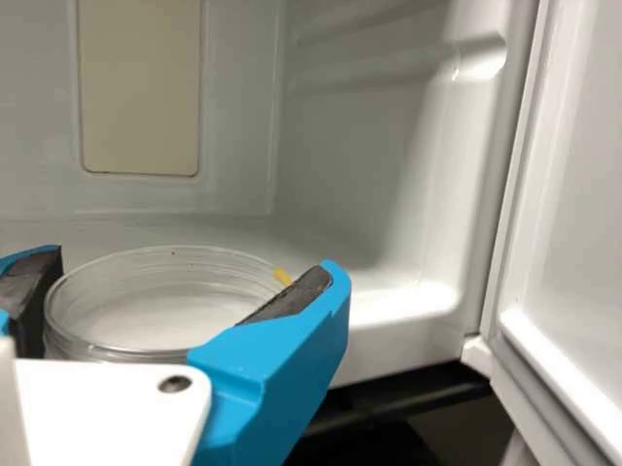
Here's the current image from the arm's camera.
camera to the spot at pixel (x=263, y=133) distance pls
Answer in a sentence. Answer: That's 0.44 metres.
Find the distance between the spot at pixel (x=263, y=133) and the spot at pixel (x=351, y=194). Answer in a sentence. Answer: That's roughly 0.14 metres.
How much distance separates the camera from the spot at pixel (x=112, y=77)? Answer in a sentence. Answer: I'd say 0.37 metres.
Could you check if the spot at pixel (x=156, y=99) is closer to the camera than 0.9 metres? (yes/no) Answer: Yes
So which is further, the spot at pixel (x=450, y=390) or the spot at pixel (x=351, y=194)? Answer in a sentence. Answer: The farther one is the spot at pixel (x=351, y=194).
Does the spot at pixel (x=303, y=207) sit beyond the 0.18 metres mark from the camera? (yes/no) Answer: Yes
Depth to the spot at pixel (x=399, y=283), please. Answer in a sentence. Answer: The camera is 0.27 metres from the spot at pixel (x=399, y=283).
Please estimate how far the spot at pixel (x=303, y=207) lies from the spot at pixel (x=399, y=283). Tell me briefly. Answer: About 0.17 metres apart.
